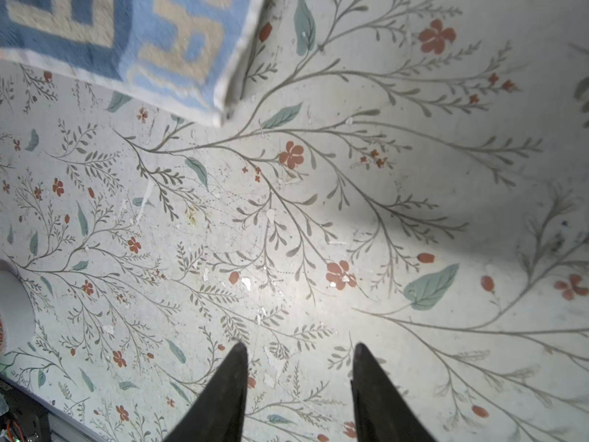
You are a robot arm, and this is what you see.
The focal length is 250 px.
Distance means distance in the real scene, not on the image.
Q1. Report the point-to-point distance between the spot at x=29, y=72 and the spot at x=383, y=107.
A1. 31.4 centimetres

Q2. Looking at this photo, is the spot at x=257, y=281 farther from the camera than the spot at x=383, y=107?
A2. Yes

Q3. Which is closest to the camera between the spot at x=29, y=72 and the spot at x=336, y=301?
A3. The spot at x=336, y=301

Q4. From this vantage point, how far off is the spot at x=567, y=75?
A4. 10.1 centimetres

